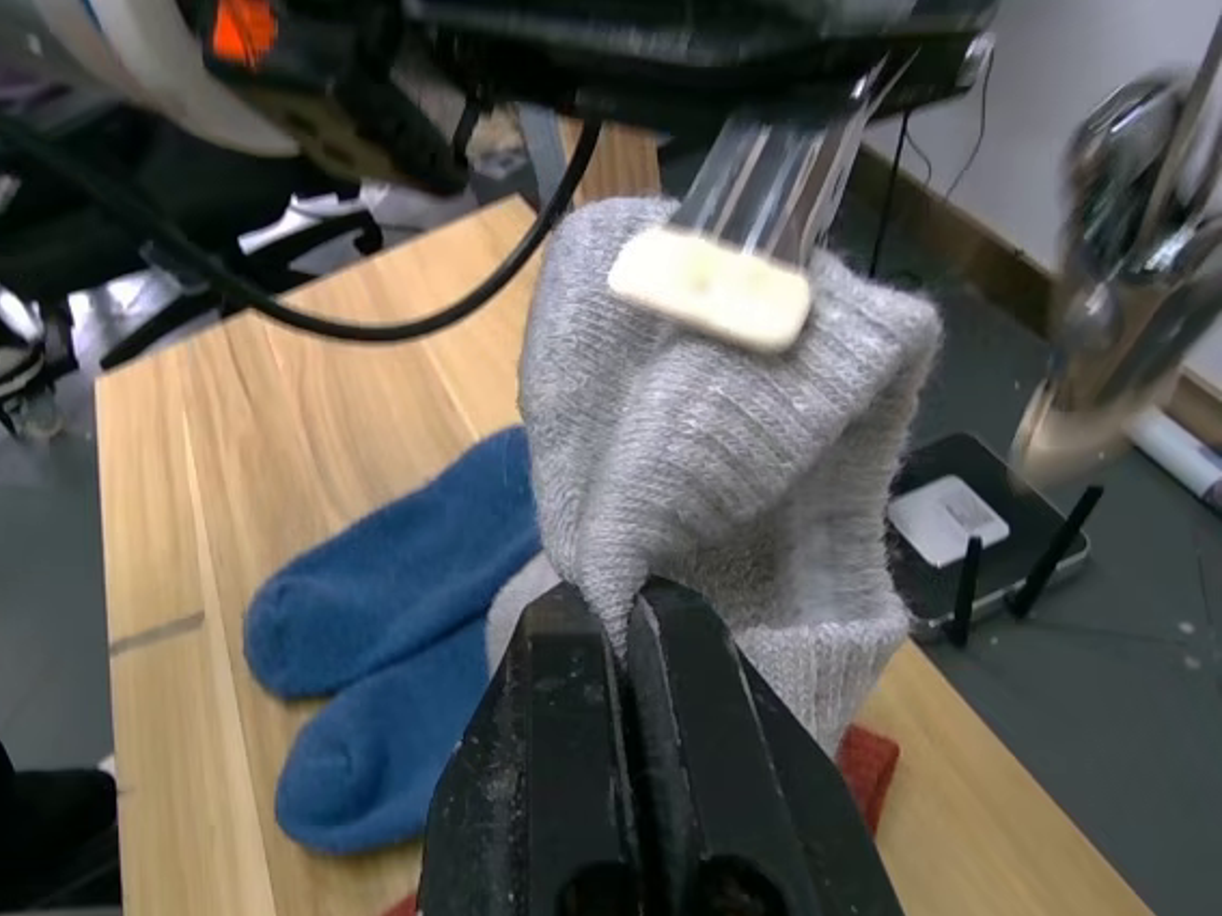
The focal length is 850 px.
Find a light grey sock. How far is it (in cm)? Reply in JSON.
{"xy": [727, 470], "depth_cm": 8.8}
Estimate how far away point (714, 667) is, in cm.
7.4
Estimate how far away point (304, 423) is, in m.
0.449
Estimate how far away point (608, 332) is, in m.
0.096
